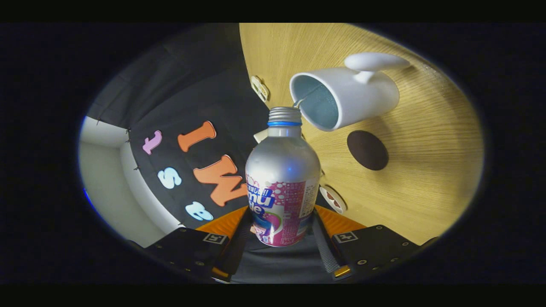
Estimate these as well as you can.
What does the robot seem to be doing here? It seems to be gripping or about to grip a bottle on a table.
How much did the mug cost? Can't tell from the photo.
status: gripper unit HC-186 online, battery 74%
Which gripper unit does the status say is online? HC-186
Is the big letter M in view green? No, the big M is orange.
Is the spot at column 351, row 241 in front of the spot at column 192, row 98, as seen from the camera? yes
